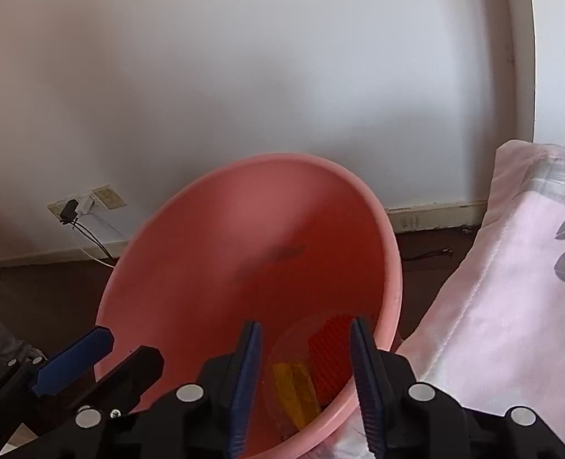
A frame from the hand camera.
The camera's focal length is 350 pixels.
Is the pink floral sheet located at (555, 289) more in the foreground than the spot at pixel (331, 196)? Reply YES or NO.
YES.
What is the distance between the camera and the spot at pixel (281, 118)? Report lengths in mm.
The spot at pixel (281, 118) sits about 617 millimeters away.
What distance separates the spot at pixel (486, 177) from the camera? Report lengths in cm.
The depth is 60.0 centimeters.
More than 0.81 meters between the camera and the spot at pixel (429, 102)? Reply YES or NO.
NO.
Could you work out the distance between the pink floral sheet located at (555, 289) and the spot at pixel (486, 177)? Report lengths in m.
0.545 meters
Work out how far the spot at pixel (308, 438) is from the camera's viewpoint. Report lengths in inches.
Approximately 5.0 inches.
